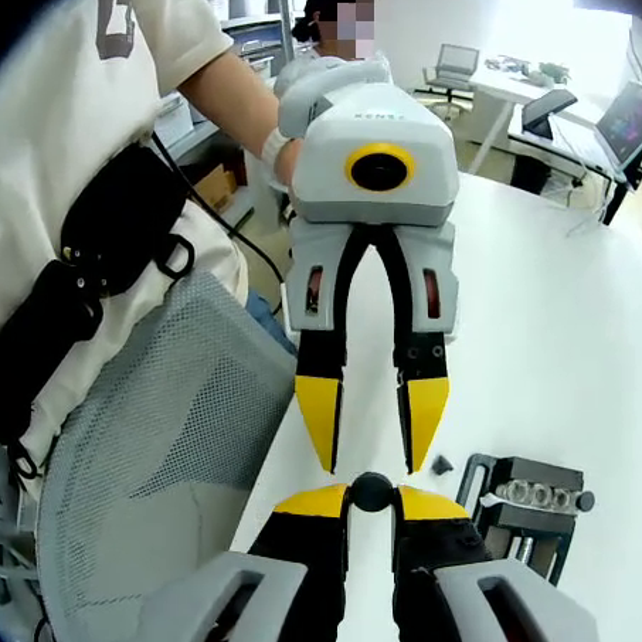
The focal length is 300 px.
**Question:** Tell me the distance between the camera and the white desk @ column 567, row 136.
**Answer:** Looks like 0.429 metres.

